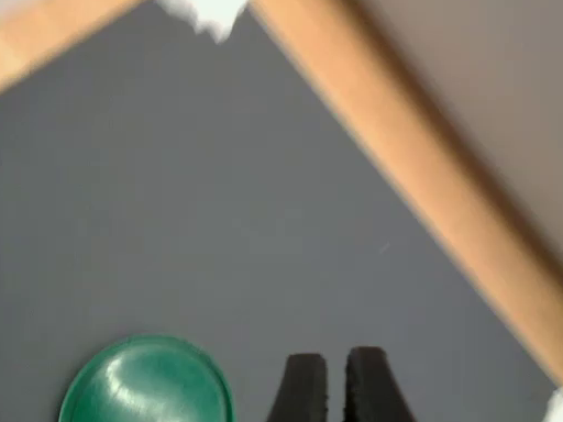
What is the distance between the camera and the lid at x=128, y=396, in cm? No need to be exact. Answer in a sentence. The lid at x=128, y=396 appears at a camera distance of 33 centimetres.
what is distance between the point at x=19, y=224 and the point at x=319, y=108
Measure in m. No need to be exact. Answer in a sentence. Between the point at x=19, y=224 and the point at x=319, y=108, the distance is 0.18 metres.
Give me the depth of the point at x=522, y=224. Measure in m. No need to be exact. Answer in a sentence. The point at x=522, y=224 has a depth from the camera of 0.43 metres.
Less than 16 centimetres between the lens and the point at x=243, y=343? no
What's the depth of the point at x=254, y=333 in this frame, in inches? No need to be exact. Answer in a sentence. The camera sees the point at x=254, y=333 at a depth of 14 inches.
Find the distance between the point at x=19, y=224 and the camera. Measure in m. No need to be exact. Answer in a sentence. The depth of the point at x=19, y=224 is 0.33 metres.
